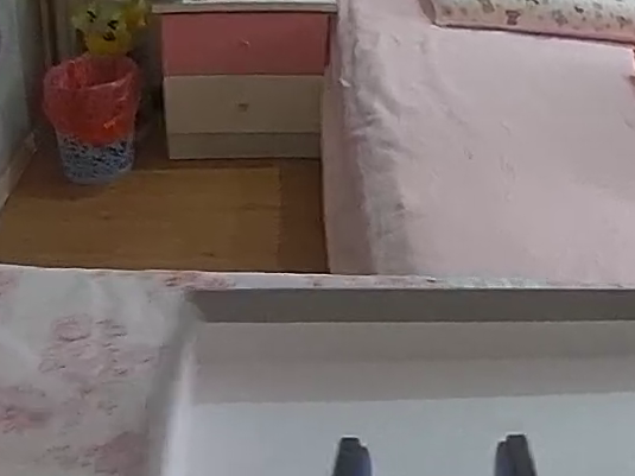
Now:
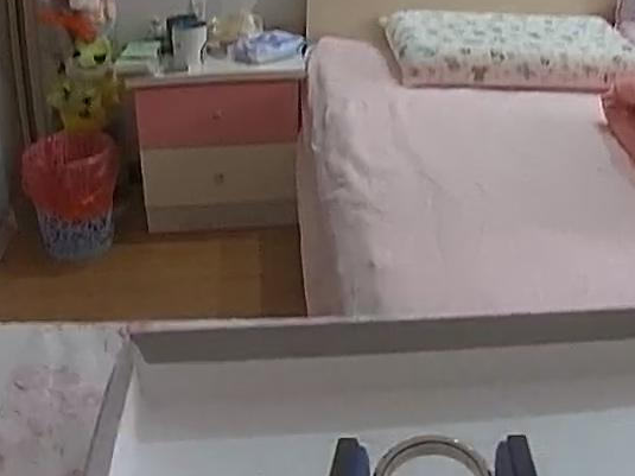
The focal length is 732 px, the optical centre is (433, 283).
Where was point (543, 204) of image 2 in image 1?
[572, 155]
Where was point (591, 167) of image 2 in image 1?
[621, 120]
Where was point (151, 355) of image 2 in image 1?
[209, 314]
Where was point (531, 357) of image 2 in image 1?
[590, 333]
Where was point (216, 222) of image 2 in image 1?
[237, 151]
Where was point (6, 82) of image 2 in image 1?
[30, 3]
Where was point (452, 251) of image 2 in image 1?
[481, 196]
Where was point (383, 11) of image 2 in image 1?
out of view
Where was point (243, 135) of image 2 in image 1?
[270, 65]
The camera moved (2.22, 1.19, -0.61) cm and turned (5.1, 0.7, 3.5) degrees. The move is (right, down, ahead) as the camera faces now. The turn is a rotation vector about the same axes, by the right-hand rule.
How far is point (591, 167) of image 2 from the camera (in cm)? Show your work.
Same point in image 1: (621, 120)
Lens distortion: too large to triangulate
Estimated depth ≈ 134.9 cm
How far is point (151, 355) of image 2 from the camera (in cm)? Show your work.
Same point in image 1: (209, 314)
Lens distortion: too large to triangulate
Estimated depth ≈ 26.3 cm
